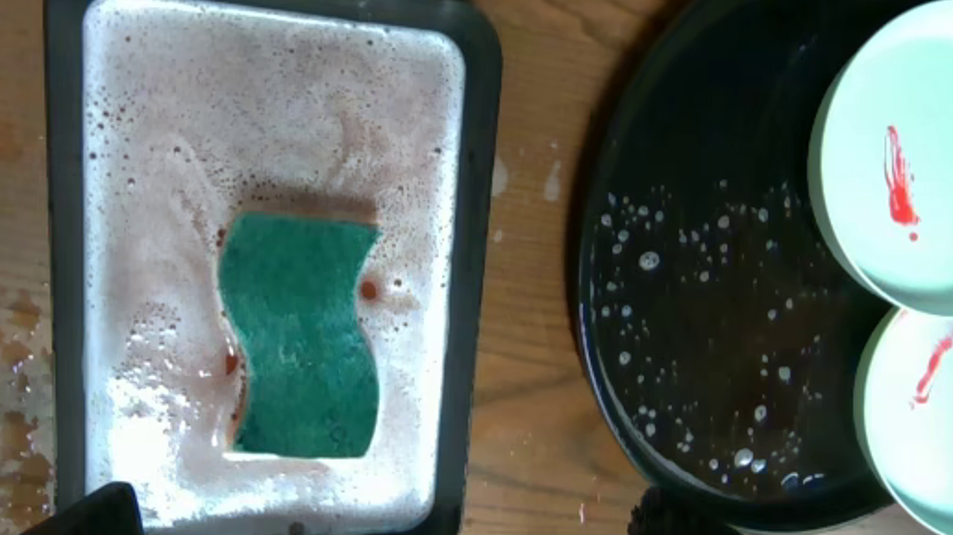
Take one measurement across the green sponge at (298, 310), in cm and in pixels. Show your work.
True span ≈ 11.2 cm
Opposite edges: (297, 216), (300, 455)
Apparent span = √((300 − 297)² + (455 − 216)²) = 239 px
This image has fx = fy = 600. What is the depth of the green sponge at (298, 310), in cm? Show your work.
Depth = focal length × true span / apparent span = 600 × 11.2 / 239 = 28.1 cm
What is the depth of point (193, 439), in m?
0.293
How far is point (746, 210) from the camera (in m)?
0.353
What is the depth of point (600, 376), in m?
0.342
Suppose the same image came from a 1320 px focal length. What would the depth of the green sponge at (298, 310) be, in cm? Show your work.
Depth = focal length × true span / apparent span = 1320 × 11.2 / 239 = 61.9 cm
